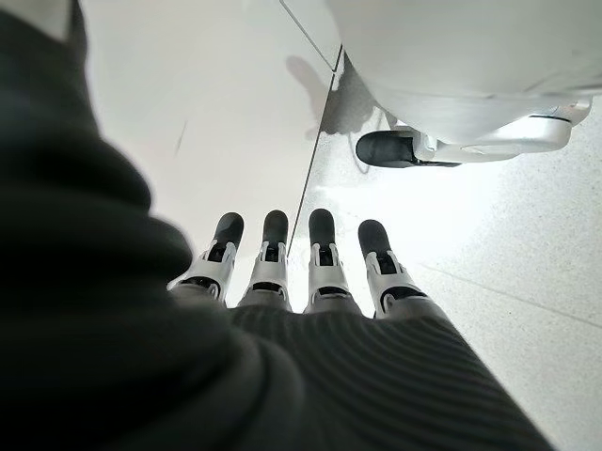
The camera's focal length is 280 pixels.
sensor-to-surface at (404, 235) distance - 52.9 cm
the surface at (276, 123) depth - 32.5 cm
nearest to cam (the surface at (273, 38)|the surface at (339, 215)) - The surface at (273, 38)
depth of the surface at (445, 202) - 49.7 cm
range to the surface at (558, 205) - 44.5 cm
